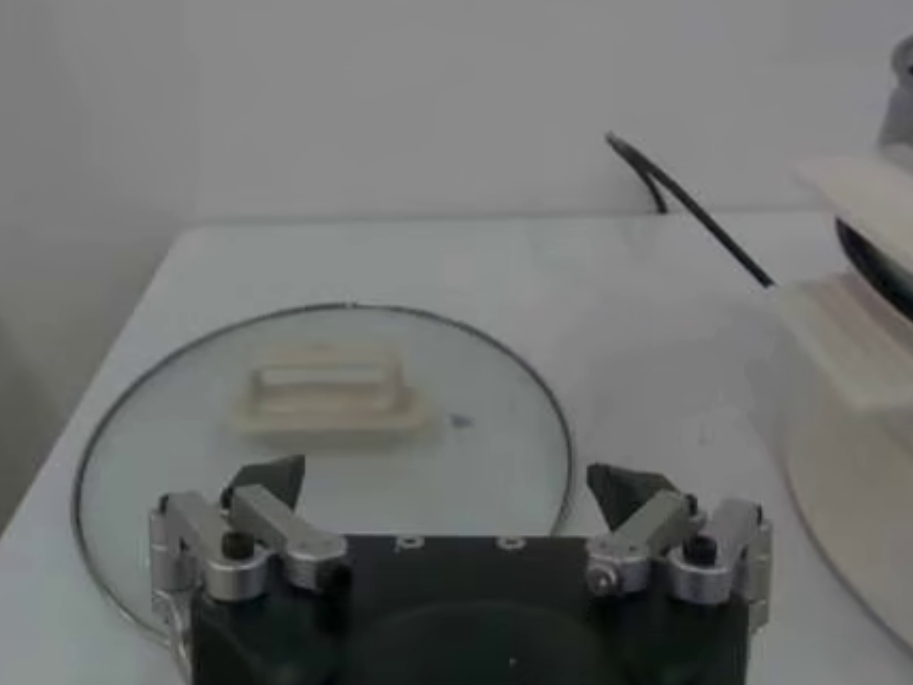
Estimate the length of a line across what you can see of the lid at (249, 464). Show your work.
Actual size ≈ 28.1 cm
Endpoints: (73, 511), (548, 387)
Size in the image = √((548 − 73)² + (511 − 387)²) = 491 px
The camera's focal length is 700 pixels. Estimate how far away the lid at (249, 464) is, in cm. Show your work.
Depth = focal length × actual size / size in the image = 700 × 28.1 / 491 = 40.1 cm
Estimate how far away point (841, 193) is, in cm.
24.9
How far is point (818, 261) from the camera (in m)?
0.590
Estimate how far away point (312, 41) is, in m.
0.561
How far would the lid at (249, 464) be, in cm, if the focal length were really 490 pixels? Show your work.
Depth = focal length × actual size / size in the image = 490 × 28.1 / 491 = 28.0 cm
